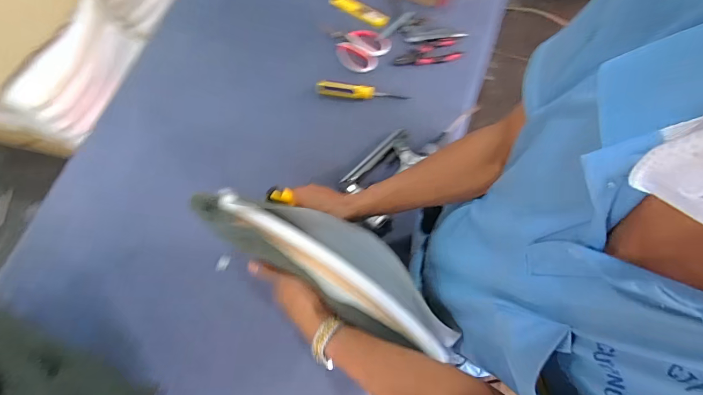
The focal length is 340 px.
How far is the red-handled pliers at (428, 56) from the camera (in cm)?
75.7
